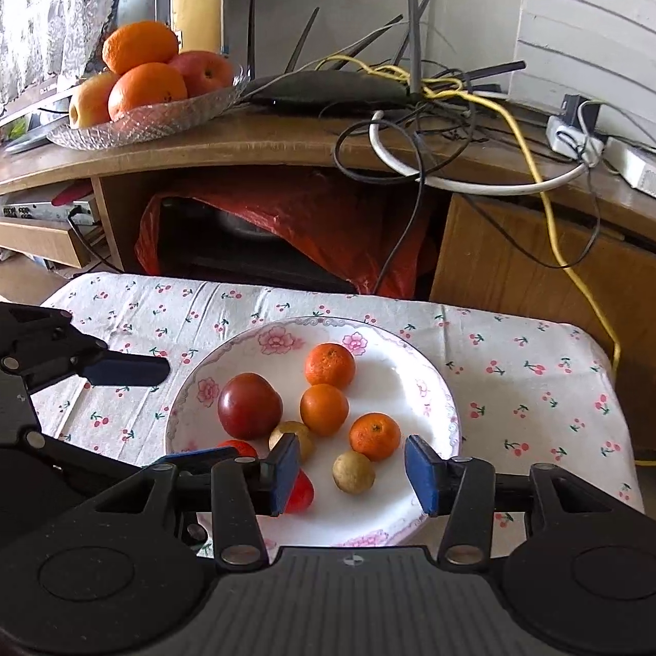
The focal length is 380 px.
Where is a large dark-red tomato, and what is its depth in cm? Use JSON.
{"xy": [250, 406], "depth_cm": 21.7}
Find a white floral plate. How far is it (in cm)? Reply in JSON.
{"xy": [408, 356], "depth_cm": 25.5}
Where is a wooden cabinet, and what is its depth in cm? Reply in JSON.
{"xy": [534, 276], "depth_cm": 29.9}
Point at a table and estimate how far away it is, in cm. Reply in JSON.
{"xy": [534, 379], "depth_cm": 27.6}
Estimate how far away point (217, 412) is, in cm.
22.3
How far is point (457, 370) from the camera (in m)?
0.28
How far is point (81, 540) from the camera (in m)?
0.05
